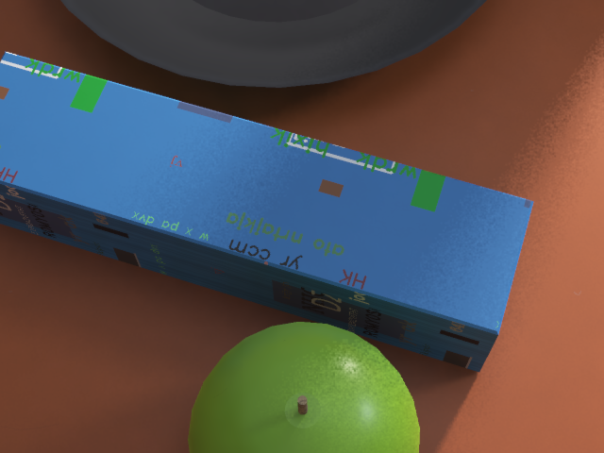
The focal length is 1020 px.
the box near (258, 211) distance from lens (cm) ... 32
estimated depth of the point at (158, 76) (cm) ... 39
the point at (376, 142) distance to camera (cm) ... 38
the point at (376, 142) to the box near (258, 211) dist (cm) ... 7
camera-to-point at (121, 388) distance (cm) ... 34
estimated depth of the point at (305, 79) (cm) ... 36
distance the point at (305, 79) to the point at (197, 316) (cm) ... 9
